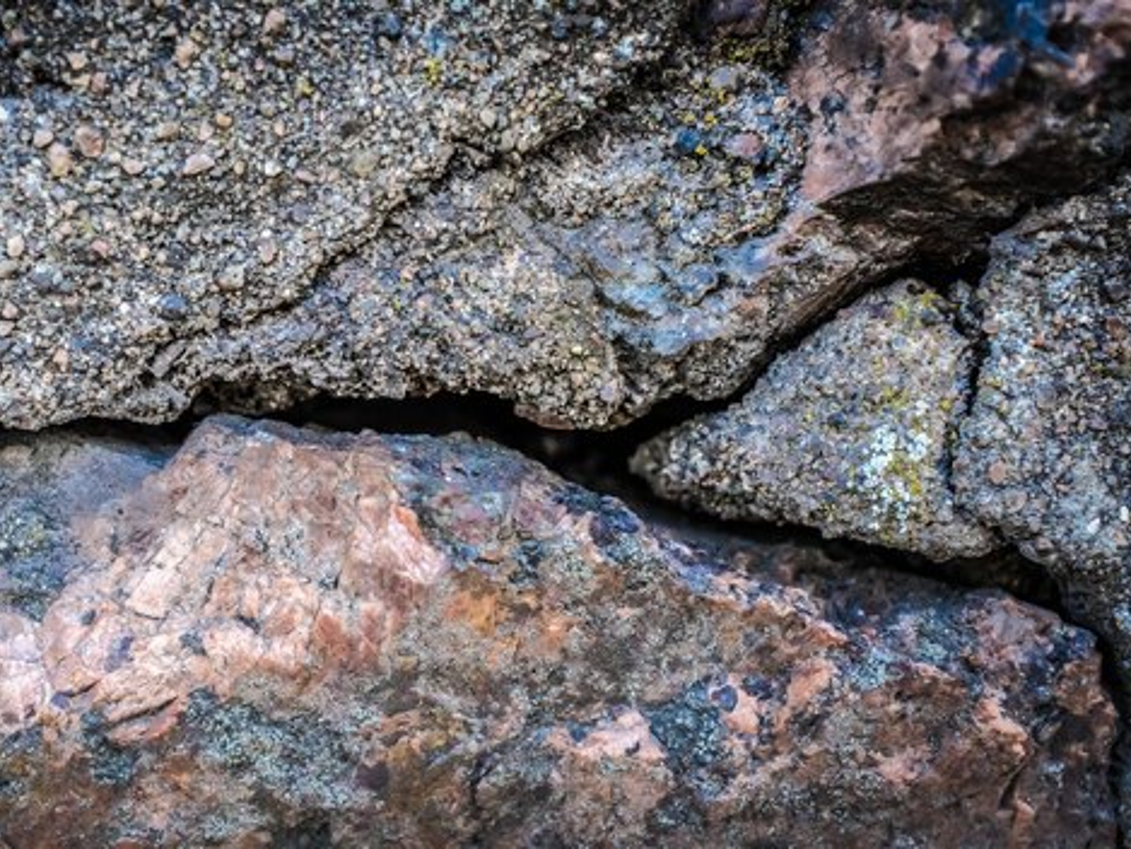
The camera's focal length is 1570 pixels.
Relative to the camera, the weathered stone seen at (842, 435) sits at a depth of 529 mm.
